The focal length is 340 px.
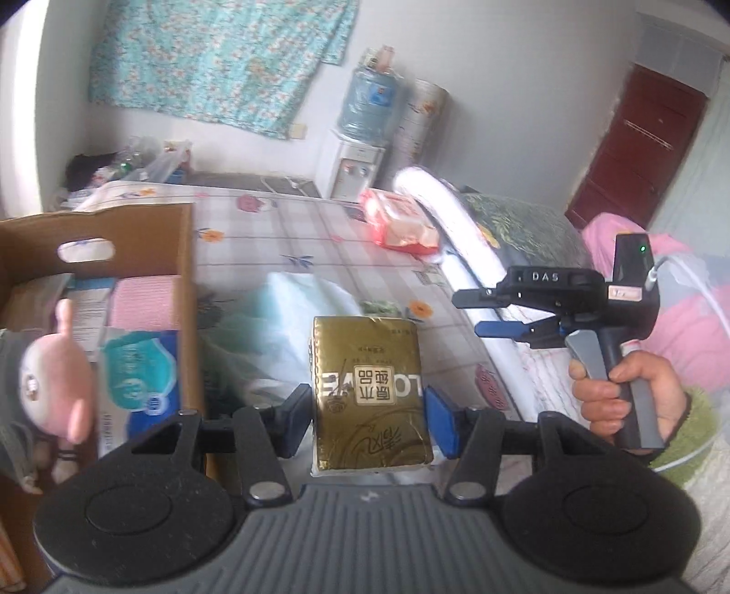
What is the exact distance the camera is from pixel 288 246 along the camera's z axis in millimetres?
530

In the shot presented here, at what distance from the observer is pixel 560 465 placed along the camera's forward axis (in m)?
0.062

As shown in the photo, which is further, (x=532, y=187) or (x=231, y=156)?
(x=532, y=187)

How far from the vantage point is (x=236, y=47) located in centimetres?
124.4

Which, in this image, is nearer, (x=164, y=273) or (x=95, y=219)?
(x=95, y=219)

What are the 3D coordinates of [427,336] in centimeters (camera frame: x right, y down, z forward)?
(8.0, 3.2, 46.7)

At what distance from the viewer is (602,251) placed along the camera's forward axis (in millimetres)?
737

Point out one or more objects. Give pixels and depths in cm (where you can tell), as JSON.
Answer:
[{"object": "pink plush toy", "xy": [55, 379]}, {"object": "bed", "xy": [292, 238], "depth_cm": 55.2}, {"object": "pink towel", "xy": [144, 304], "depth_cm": 31.3}, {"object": "gold tissue pack", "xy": [370, 393], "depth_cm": 13.7}, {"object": "cardboard box", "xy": [183, 256]}, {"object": "blue-and-white tissue pack", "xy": [139, 370], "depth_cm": 23.9}]

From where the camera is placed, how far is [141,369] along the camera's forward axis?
0.789 ft

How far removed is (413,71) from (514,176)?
1146 mm

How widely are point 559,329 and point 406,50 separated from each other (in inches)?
74.63

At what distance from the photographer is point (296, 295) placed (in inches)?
11.28

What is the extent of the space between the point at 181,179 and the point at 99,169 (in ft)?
1.564

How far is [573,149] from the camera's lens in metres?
2.219

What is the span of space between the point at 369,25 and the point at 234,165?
1.102m

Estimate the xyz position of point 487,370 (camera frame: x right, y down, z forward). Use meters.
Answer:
(0.166, 0.081, 0.453)

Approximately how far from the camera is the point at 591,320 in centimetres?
23.9

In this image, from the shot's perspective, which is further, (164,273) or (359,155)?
(359,155)
